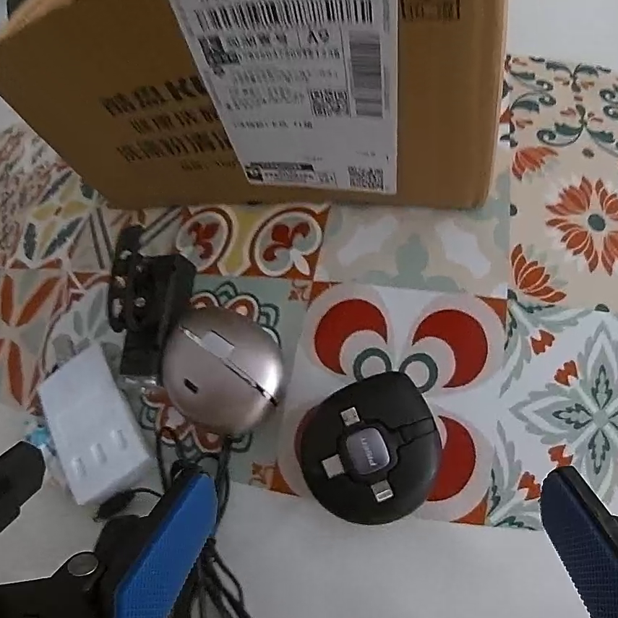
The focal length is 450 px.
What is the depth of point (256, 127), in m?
0.159
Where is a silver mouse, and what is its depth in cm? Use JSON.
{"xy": [223, 373], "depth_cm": 17.1}
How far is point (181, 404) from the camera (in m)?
0.174
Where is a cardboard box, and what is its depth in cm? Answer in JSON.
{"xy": [90, 60], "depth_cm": 11.8}
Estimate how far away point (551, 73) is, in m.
0.235
